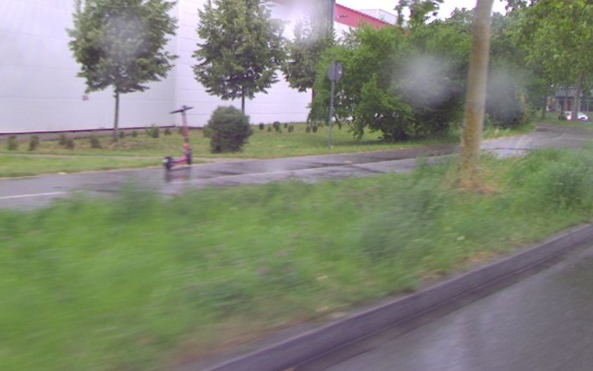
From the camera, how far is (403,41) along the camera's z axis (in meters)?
27.4

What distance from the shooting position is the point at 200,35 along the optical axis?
3183cm

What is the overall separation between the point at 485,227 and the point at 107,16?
17539mm

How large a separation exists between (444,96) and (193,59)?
13.5 meters

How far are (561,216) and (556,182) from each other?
1.04m

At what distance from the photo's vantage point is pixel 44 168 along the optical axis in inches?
472

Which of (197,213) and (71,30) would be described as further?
(71,30)

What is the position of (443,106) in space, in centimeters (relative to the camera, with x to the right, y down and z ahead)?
(578, -311, 2873)

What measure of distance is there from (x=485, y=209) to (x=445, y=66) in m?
17.7

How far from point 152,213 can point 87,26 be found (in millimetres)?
16534

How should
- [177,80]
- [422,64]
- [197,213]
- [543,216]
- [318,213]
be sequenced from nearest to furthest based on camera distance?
[197,213] → [318,213] → [543,216] → [422,64] → [177,80]

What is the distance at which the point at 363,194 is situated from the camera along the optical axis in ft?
28.3

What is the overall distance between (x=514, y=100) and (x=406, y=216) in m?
36.6

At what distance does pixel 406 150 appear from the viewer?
2205 centimetres

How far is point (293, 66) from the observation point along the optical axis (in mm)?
37719

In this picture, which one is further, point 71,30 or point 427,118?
point 427,118

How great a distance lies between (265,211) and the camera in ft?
26.3

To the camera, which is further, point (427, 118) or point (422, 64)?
point (427, 118)

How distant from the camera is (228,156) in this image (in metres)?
17.2

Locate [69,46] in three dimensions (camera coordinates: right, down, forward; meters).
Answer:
(-9.02, -5.29, 26.19)

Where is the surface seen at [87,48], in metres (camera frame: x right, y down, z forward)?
(-6.89, -4.35, 21.84)

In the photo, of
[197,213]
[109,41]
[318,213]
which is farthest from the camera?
[109,41]

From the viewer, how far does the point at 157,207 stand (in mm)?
7454
